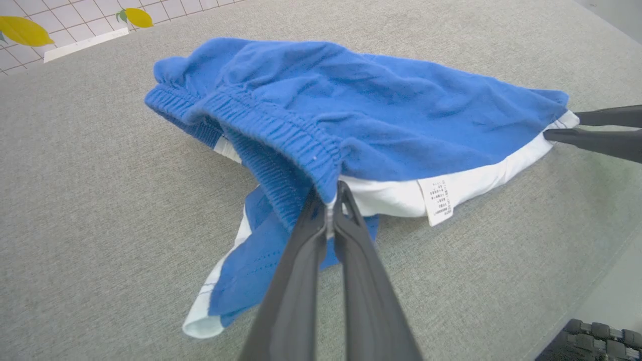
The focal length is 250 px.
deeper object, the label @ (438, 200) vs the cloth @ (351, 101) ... the cloth
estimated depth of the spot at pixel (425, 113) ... 0.19 m
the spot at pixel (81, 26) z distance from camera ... 0.60 m
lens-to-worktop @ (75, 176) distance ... 0.18 m
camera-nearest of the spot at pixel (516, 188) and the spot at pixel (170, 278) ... the spot at pixel (170, 278)
